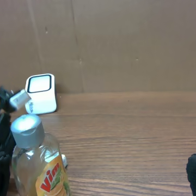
Q: Before grasping the Vim bottle located at (x=39, y=158), does the gripper need to go left?
A: Yes
Q: Forward gap along the approach axis between gripper tips and the Vim bottle located at (x=39, y=158)? [cm] Reply in plain English.
A: 7.3 centimeters or so.
